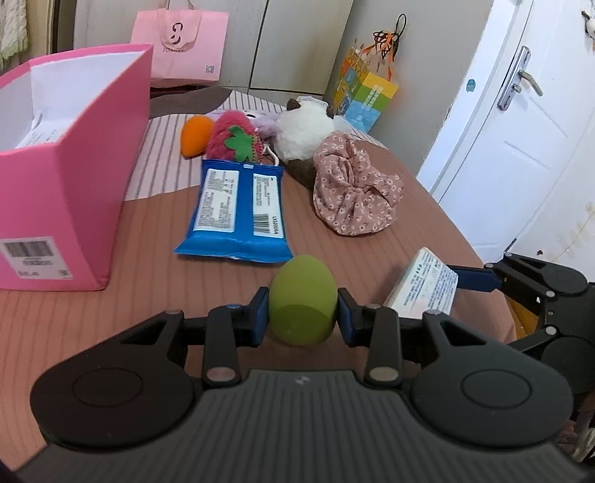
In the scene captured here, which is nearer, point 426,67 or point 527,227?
point 426,67

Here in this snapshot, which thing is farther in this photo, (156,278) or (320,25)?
(320,25)

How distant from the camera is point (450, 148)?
2.171 feet

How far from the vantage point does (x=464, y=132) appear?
62.8 centimetres

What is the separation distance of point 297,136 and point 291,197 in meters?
0.070

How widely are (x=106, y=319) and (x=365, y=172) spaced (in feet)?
0.870

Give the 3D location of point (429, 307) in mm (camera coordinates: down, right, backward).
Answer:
(49, 82, -159)

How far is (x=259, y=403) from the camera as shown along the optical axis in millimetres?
49

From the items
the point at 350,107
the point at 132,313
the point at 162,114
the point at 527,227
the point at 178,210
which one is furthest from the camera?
the point at 527,227

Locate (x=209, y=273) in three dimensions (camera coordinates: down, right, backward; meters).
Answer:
(0.031, -0.063, -0.187)

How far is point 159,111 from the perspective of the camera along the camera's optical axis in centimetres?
38.0

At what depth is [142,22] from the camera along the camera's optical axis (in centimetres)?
57.9

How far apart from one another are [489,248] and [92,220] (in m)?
1.480

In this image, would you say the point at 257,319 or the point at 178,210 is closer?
the point at 257,319

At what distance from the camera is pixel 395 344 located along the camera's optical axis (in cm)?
7.4

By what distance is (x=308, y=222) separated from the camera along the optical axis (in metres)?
0.256

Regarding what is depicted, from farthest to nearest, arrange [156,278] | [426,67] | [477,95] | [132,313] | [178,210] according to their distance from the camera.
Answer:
[426,67] → [477,95] → [178,210] → [156,278] → [132,313]

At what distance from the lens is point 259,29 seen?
81.7cm

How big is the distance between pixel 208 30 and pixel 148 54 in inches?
24.64

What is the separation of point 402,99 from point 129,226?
788 millimetres

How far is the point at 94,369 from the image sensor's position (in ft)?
0.161

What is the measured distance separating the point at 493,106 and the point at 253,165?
713 mm

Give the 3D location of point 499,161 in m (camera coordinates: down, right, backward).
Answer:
(-0.227, 0.667, -0.734)
